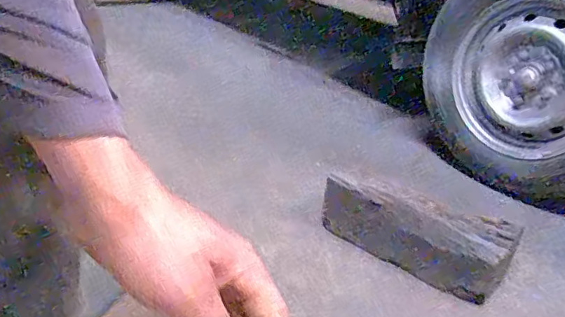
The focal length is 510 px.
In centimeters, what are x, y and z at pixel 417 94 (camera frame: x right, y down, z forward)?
(42.1, -20.1, 157.4)

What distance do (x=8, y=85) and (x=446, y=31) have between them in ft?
4.506

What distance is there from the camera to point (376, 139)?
1.601 metres

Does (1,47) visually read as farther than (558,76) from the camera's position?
No

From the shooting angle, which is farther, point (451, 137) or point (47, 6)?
point (451, 137)

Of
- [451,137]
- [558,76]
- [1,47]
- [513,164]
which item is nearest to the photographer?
[1,47]

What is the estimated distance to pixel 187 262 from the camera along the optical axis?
0.271 m

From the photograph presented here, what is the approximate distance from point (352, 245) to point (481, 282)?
27.8cm

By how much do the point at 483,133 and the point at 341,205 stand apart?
54.5 cm

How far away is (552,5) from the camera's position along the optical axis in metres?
1.210

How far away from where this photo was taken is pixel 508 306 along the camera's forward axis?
3.417 feet

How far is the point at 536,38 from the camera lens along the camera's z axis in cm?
126.7

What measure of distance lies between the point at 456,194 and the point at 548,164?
0.265 metres

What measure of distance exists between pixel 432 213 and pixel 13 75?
2.924 feet

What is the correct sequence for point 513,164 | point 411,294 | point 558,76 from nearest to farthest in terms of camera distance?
point 411,294, point 558,76, point 513,164

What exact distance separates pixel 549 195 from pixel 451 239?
0.472 meters

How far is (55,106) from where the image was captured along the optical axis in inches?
11.11

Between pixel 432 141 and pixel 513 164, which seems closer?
pixel 513 164

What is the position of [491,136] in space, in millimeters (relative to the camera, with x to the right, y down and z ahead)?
(586, -63, 1413)

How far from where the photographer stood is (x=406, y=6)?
159.5cm

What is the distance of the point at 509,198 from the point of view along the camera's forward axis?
1369 millimetres

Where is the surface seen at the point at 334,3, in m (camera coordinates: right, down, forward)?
(0.177, -0.526, 1.718)

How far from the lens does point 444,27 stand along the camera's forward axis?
4.824ft
